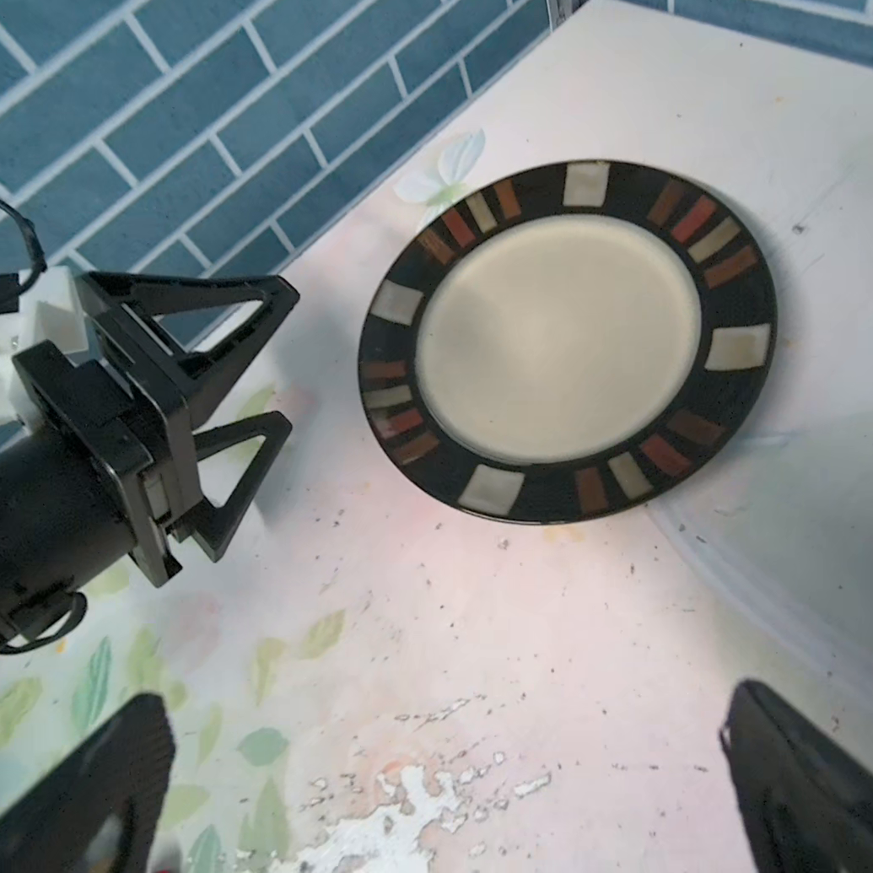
Give me the depth of the frontmost plate at (580, 487). No need to be exact.
Answer: Depth: 268 mm.
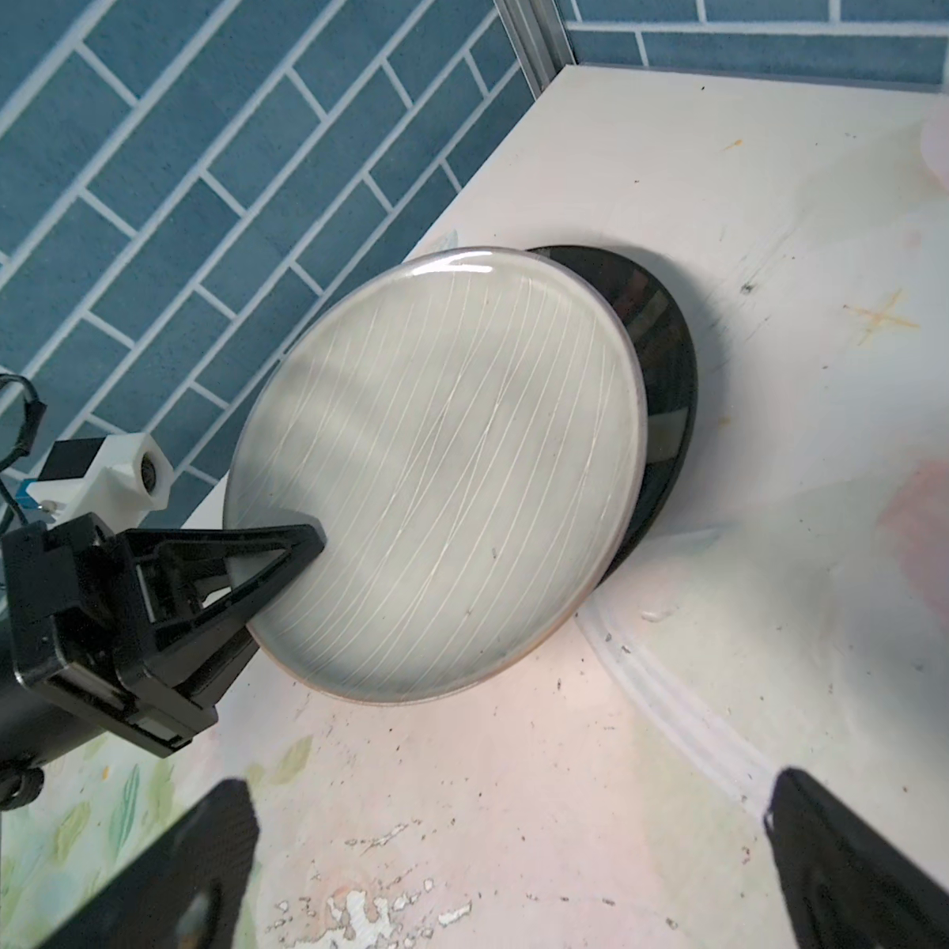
Give me the depth of the frontmost plate at (445, 426). No need to be exact.
Answer: Depth: 248 mm.
